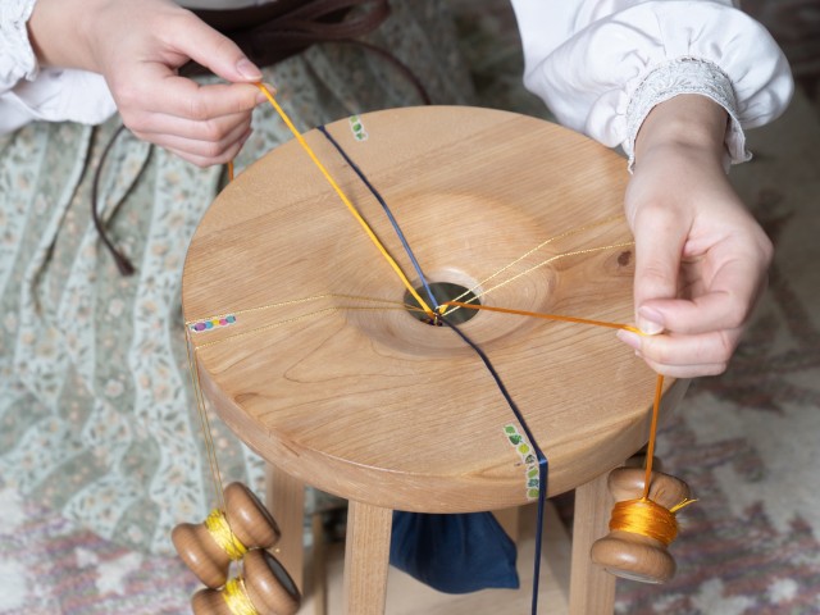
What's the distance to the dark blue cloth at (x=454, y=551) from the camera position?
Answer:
About 105.2 cm.
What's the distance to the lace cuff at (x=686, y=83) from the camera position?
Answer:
About 91.5 cm.
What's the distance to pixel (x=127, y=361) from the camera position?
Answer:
About 115.9 cm.
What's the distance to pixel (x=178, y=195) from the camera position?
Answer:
About 110.5 cm.
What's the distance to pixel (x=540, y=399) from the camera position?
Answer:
About 82.4 cm.
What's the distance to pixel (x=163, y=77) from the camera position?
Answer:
About 92.1 cm.
